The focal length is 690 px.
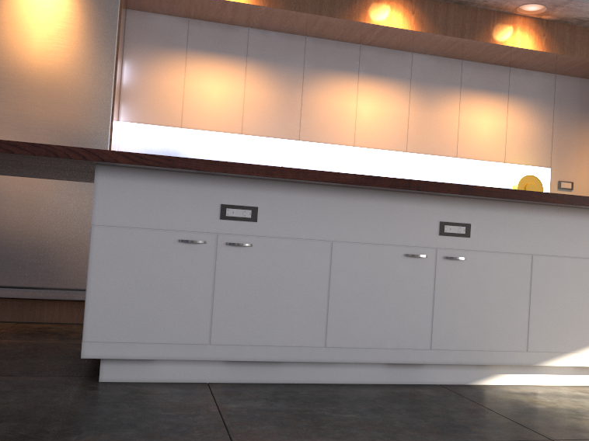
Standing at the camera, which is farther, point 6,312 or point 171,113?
point 171,113

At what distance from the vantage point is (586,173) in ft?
21.0

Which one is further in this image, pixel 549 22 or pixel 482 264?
pixel 549 22

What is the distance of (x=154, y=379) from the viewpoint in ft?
9.89

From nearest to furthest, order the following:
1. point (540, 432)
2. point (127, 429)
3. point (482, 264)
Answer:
1. point (127, 429)
2. point (540, 432)
3. point (482, 264)

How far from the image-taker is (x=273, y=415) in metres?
2.50

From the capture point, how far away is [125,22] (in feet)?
18.4

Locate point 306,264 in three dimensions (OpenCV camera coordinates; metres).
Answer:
(0.06, 0.20, 3.11)

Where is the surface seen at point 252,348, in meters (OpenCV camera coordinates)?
(-0.18, 0.57, 3.05)

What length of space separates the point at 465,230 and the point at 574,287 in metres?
0.67

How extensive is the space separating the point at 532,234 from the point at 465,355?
27.2 inches

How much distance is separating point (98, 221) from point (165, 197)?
29 cm

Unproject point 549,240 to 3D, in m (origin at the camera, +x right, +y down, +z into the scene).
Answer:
(1.28, 0.10, 3.36)

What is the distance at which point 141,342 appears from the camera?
2.95m

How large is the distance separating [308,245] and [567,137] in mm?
4232

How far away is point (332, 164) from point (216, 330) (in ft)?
11.0

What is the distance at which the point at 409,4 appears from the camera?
5505 mm

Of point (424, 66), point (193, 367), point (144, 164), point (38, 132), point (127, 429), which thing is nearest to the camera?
point (127, 429)

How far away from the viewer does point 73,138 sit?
16.1 ft

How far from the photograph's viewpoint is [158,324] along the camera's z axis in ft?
9.74

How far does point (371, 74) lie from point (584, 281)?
3146mm

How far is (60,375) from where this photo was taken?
307cm

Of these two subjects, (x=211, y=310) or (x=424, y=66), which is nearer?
(x=211, y=310)
